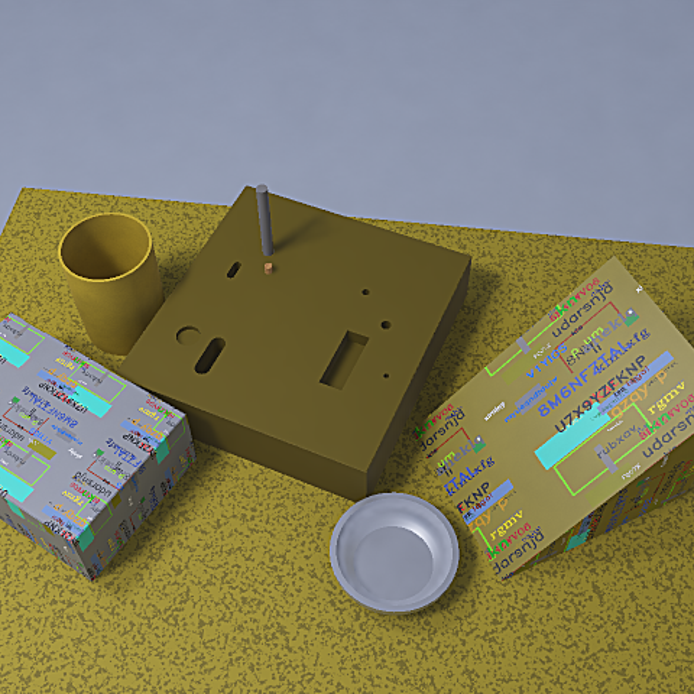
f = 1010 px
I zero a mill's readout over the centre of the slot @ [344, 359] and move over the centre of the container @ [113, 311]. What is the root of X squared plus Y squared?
~7.5 in.
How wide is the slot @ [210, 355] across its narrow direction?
~0.5 in.
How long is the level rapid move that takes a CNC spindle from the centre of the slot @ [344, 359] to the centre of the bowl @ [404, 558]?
~5.6 in.
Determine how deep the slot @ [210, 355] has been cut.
~0.7 in.
